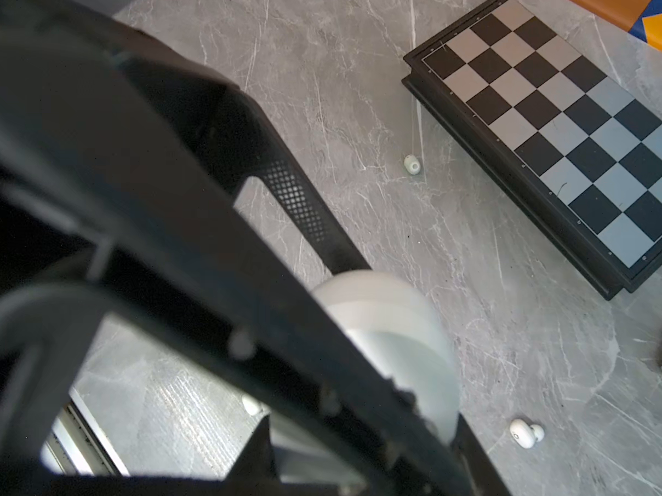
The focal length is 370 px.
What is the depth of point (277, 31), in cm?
49.3
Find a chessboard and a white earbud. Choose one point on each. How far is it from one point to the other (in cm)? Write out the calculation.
Chessboard: pixel (614, 186), depth: about 35.5 cm
White earbud: pixel (526, 432), depth: about 30.8 cm
Gap across the image: about 22.3 cm
Depth gap = 35.5 - 30.8 = 4.7 cm
Straight-line distance = sqrt(gap across the image^2 + depth gap^2) = sqrt(22.3^2 + 4.7^2) = 22.8 cm
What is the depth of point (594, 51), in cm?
45.9
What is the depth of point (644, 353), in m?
0.34
